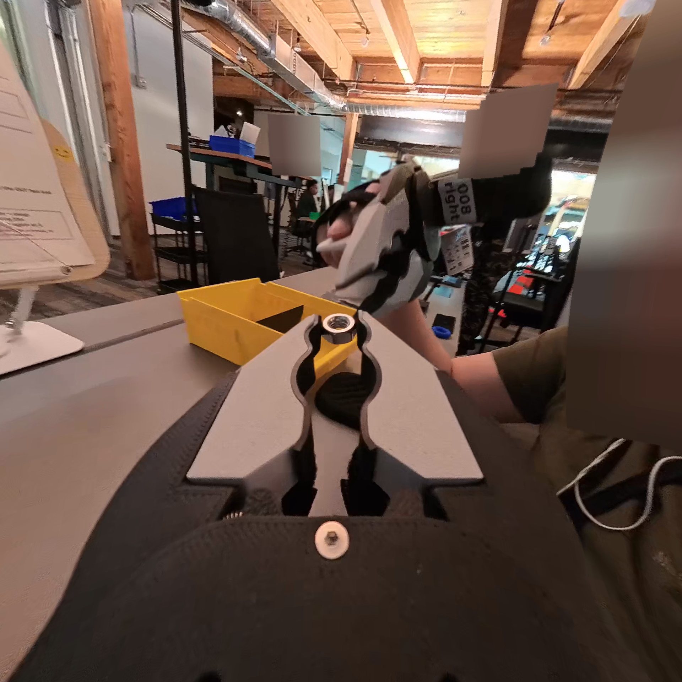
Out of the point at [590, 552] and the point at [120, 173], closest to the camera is the point at [590, 552].
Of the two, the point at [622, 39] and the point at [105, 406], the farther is the point at [622, 39].
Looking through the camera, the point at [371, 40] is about 4.6 metres away.
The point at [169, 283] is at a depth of 2.7 metres.
